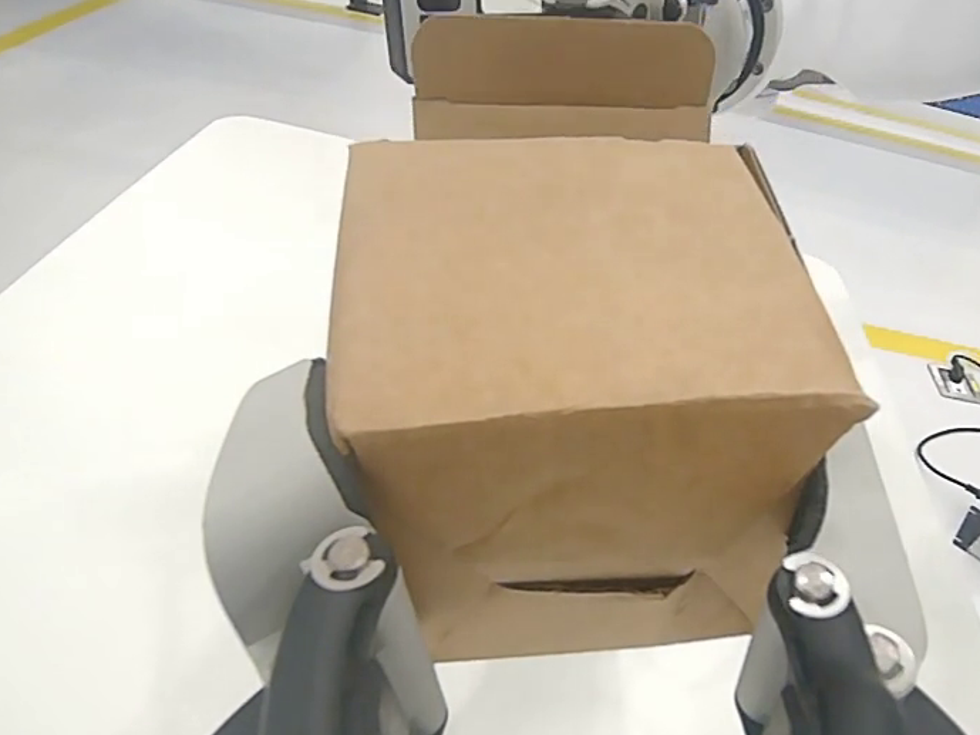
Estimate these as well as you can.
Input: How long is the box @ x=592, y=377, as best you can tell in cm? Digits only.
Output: 13.8
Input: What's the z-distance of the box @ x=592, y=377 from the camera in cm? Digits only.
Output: 10.1
